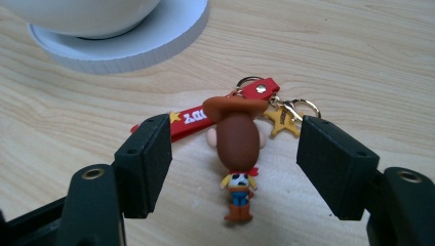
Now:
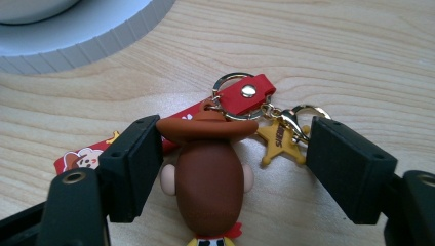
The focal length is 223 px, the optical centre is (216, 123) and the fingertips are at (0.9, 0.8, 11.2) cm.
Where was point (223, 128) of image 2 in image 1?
[247, 102]
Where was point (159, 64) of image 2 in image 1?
[196, 69]
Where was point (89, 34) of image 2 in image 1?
[148, 47]
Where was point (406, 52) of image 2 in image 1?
[371, 67]
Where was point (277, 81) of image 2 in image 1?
[280, 83]
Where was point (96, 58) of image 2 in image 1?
[150, 64]
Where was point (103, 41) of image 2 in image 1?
[157, 52]
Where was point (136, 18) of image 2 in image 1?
[180, 38]
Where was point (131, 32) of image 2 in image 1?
[176, 47]
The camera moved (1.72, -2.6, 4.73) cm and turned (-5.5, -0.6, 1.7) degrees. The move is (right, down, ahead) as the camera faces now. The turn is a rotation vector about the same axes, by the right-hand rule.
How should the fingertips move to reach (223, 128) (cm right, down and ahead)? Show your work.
Match in image 1: (247, 102)
Lens distortion: small
Corrected for the turn = (247, 102) rotated by (5.5, 0.6, -1.7) degrees = (249, 79)
Shift in y = 79 − 128 = -49 px
Pixels from centre = 79 − 123 = -44 px
Depth = (focal length × move down − pixels from centre × move ahead) / shift = (223 × (-2.6) − (-44) × 4.73) / (-49) = (-579.8 − (-208.12)) / (-49) = -371.68 / (-49) = 7.6 cm
Right of the camera = (x − centre x) × depth / focal length = (223 − 216) × 7.6 / 223 = 0.2 cm
Down from the camera = (y − centre y) × depth / focal length = (128 − 123) × 7.6 / 223 = 0.2 cm
From the fingertips = (right, down, depth) − fingertips = (0.2, 0.2, 7.6) − (0.9, 0.8, 11.2) = (-0.7, -0.6, -3.6) cm
Between the fingers? maybe
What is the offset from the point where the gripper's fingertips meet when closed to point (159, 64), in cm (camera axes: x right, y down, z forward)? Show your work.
Match in image 1: (196, 69)
Lens distortion: small
Corrected for the turn = (196, 69) rotated by (5.5, 0.6, -1.7) degrees = (196, 46)
Shift in x = 196 − 159 = 37 px
Pixels from centre = 196 − 216 = -20 px
Depth = (focal length × move right − pixels from centre × move ahead) / shift = (223 × 1.72 − (-20) × 4.73) / 37 = (383.56 − (-94.6)) / 37 = 478.16 / 37 = 12.9 cm
Right of the camera = (x − centre x) × depth / focal length = (159 − 216) × 12.9 / 223 = -3.3 cm
Down from the camera = (y − centre y) × depth / focal length = (64 − 123) × 12.9 / 223 = -3.4 cm
From the fingertips = (right, down, depth) − fingertips = (-3.3, -3.4, 12.9) − (0.9, 0.8, 11.2) = (-4.2, -4.2, 1.7) cm
Between the fingers? no
